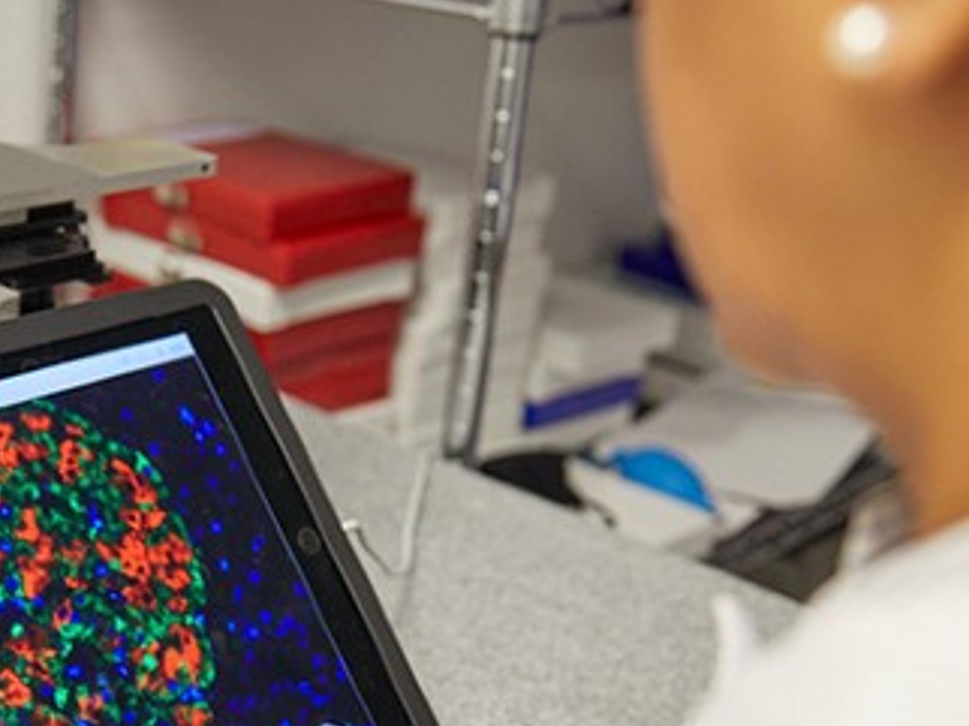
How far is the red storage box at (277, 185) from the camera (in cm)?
160.5
